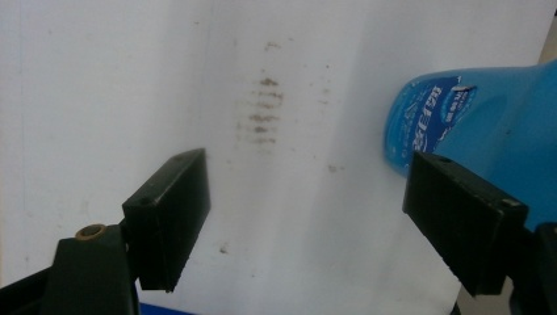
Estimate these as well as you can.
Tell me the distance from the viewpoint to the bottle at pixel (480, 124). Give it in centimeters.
about 14.1 cm

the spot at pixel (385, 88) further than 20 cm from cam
yes

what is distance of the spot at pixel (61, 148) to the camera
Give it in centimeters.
about 28.7 cm

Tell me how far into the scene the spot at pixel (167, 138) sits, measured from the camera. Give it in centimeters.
about 28.1 cm

